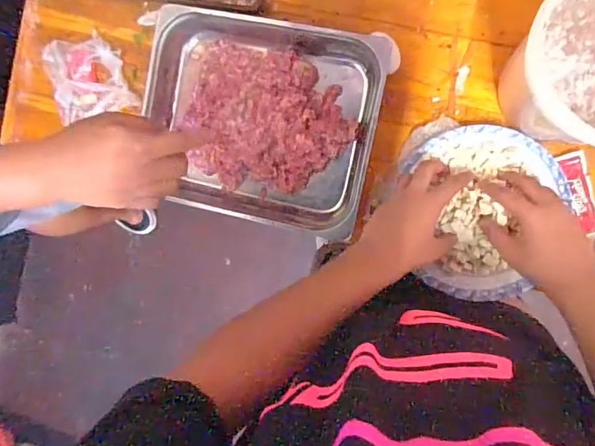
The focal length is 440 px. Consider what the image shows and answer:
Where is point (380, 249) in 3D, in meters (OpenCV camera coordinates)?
(0.094, 0.027, 0.483)

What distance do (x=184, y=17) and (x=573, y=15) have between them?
1.504 feet

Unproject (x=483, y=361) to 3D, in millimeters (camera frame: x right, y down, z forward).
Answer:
(147, 107, 342)

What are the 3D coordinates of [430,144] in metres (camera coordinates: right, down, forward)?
(0.174, -0.102, 0.549)

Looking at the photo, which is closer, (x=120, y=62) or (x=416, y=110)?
(x=416, y=110)

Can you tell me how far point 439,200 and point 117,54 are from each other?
50.6cm

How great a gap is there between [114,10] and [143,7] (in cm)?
4.1

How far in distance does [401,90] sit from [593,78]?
23.6cm

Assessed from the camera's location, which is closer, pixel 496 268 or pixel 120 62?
pixel 496 268

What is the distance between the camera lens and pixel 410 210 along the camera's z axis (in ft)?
1.624

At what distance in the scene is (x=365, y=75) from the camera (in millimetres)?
573

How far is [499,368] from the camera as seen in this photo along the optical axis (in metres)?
0.335

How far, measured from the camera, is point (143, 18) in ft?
2.110

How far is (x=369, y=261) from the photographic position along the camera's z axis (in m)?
0.478

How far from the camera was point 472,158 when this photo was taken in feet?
1.752

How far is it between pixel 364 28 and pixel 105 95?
38.9cm

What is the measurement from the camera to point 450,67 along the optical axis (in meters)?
0.553

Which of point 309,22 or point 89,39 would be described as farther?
point 89,39

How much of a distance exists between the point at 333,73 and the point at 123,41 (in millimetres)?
315

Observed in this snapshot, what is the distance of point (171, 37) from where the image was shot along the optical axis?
0.599 metres

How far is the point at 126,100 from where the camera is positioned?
66.8 cm
